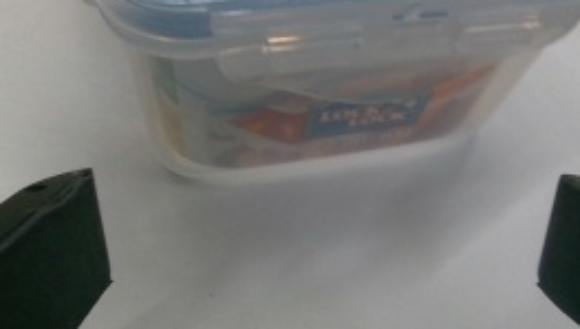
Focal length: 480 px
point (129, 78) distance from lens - 164 mm
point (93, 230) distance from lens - 87 mm
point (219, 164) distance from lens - 140 mm
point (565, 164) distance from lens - 166 mm
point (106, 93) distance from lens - 159 mm
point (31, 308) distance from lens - 69 mm
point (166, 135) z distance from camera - 132 mm
